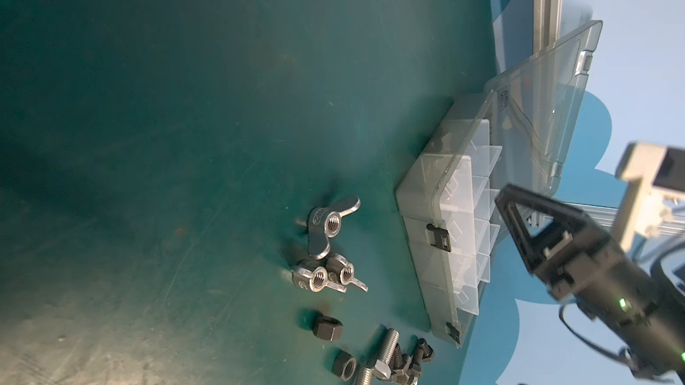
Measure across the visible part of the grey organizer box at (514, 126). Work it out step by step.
Physical span ≈ 38.5 cm
Edges: (419, 283), (574, 30)
Span in pixels = √((574 - 419)² + (283 - 30)²) = 297 px
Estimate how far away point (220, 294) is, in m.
0.160
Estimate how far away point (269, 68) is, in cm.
16.1
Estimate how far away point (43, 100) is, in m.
0.096
